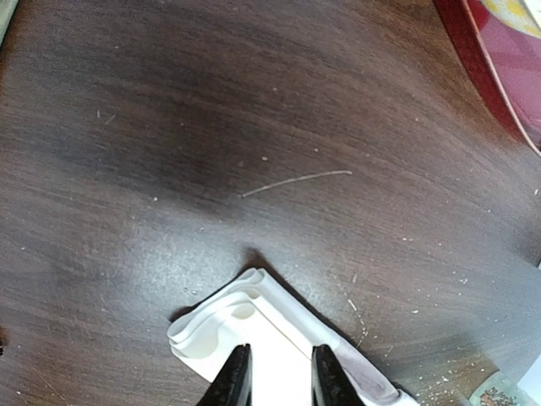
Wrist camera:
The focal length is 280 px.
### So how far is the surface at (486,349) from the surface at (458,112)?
309 millimeters.

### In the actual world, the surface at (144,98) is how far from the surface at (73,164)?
44 millimeters.

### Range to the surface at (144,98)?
101 millimeters.

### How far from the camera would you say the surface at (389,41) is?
114 millimeters.

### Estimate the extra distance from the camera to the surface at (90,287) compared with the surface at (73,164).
21 millimeters.

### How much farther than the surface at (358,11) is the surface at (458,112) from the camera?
30 millimeters.

